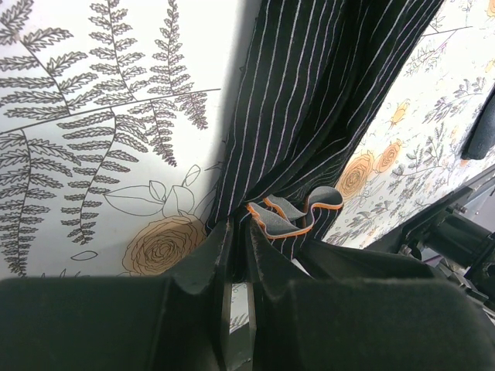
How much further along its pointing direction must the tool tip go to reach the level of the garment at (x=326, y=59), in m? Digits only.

0.045

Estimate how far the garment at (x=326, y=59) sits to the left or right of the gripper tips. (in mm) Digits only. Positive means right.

+38

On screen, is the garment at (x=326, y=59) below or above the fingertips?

above

